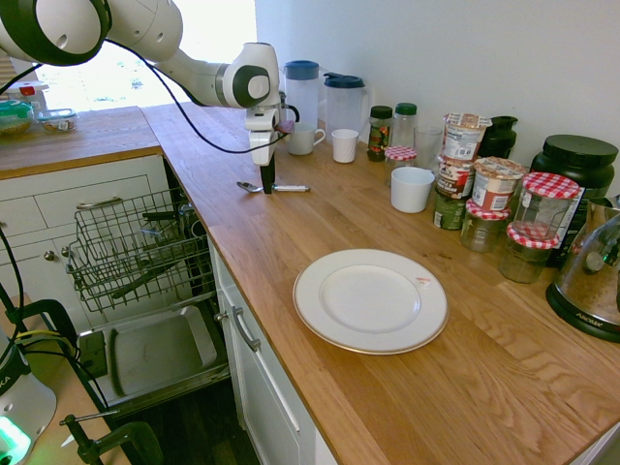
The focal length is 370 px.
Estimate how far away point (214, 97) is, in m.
0.785
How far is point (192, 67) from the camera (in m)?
0.779
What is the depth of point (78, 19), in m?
0.417
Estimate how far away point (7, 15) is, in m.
0.390
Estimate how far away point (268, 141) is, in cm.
84.2
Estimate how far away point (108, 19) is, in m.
0.480
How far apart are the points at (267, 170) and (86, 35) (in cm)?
51.3
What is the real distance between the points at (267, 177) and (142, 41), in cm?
42.7
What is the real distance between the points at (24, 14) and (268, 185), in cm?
60.0
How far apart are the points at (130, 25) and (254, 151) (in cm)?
36.1
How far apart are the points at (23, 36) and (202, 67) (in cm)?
41.8
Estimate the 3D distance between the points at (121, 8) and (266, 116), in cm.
37.7
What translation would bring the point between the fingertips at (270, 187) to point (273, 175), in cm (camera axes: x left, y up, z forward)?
-0.5, 3.5, 2.4
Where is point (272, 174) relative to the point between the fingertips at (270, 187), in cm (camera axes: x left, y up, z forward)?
-0.3, 3.7, 2.3
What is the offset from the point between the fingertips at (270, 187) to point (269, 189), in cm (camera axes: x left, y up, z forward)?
-0.3, -1.1, -4.9
